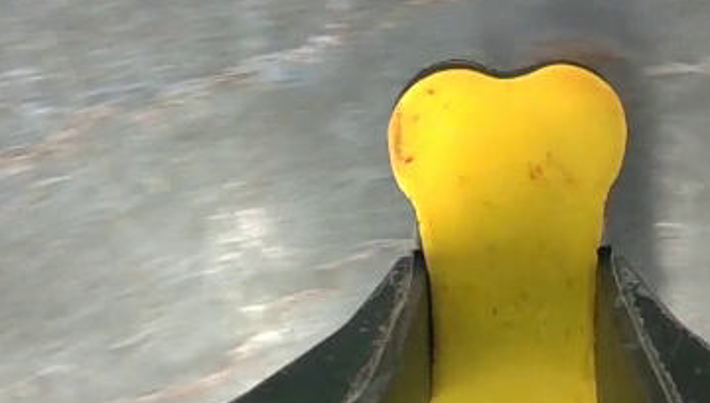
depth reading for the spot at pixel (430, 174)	135 mm
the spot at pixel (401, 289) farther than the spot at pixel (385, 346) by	23 mm
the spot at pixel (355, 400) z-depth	86 mm
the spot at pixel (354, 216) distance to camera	188 mm
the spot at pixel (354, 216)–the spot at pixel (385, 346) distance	88 mm
